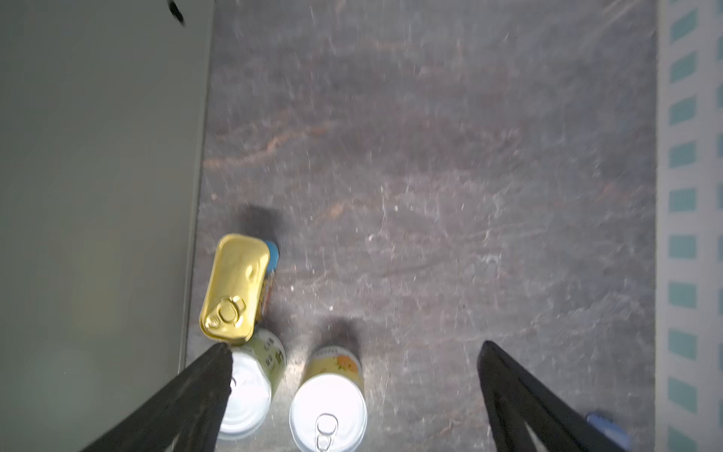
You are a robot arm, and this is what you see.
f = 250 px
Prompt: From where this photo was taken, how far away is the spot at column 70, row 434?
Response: 28.8 centimetres.

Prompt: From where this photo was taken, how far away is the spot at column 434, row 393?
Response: 30.8 centimetres.

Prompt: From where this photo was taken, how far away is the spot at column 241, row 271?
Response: 26.4 centimetres.

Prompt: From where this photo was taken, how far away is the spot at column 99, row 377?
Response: 29.2 centimetres.

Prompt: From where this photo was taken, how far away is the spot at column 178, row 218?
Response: 30.5 centimetres.

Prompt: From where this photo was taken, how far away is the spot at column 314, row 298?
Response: 31.1 centimetres.

